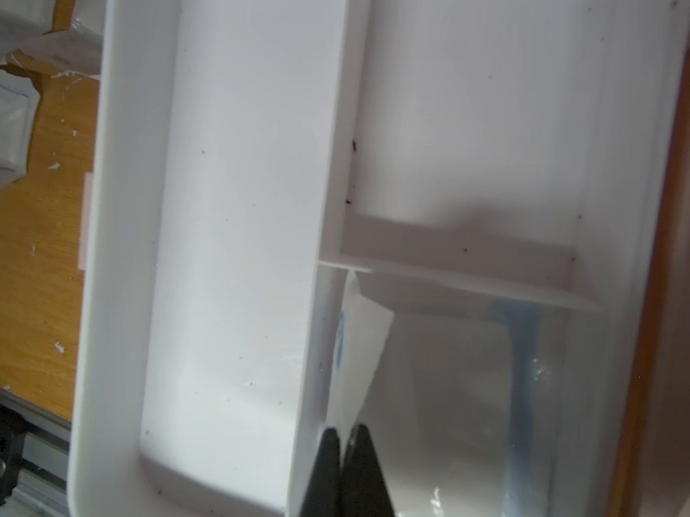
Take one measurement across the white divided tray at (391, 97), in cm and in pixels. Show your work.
Actual size ≈ 15.4 cm
Edges: (90, 217), (647, 263)
Apparent size = √((647 − 90)² + (263 − 217)²) = 559 px
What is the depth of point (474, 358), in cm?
10.6
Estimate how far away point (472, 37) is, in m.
0.109
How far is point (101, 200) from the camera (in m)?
0.114
